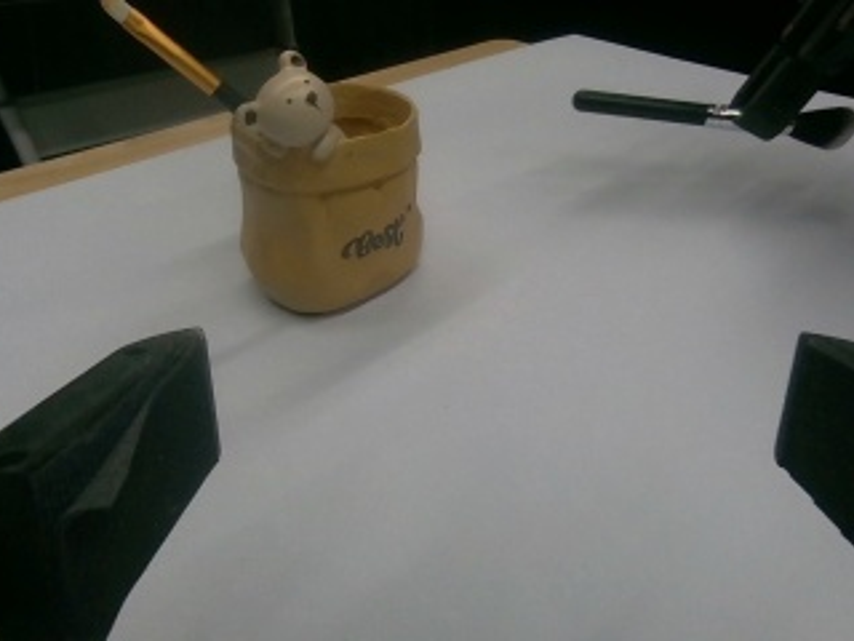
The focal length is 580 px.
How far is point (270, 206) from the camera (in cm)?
23.1
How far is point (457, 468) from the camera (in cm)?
19.6
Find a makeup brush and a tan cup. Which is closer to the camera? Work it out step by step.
Makeup brush: at (823, 126), depth ~ 30.3 cm
Tan cup: at (332, 231), depth ~ 23.3 cm
Compare the depths: 23.3 < 30.3
Closer to the camera: tan cup
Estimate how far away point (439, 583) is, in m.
0.165
